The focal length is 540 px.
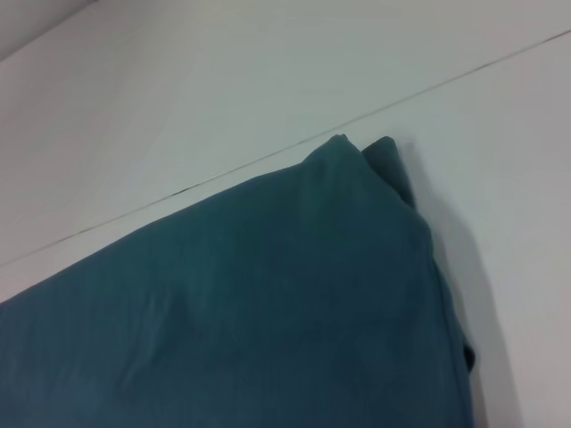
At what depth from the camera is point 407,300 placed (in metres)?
0.257

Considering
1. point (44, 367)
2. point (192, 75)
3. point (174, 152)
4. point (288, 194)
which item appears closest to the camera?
point (288, 194)

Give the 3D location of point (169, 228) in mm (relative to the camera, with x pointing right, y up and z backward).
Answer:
(-80, -8, -360)

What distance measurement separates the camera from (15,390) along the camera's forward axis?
401 mm

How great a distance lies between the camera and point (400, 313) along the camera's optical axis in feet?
0.838

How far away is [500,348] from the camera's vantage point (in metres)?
0.238

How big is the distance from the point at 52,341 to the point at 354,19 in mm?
360

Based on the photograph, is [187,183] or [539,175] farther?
[187,183]

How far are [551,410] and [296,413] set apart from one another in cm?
11.1

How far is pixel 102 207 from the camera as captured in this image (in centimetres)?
50.3

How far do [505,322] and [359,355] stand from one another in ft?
0.220

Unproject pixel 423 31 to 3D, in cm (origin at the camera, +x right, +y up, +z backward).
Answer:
(10.0, 13.9, -41.0)

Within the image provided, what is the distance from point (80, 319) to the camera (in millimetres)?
391

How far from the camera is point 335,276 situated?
284 mm

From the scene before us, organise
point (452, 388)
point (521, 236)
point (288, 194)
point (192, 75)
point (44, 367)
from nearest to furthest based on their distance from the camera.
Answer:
1. point (452, 388)
2. point (521, 236)
3. point (288, 194)
4. point (44, 367)
5. point (192, 75)

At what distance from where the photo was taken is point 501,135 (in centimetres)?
31.0

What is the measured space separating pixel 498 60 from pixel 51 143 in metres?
0.529

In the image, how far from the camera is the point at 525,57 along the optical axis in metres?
0.338

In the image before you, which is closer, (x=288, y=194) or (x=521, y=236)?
(x=521, y=236)

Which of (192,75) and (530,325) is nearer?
(530,325)

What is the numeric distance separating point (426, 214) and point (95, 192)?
349 millimetres

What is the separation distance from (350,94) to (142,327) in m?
0.225

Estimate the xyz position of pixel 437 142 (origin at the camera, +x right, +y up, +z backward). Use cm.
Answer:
(9.0, 4.6, -33.3)
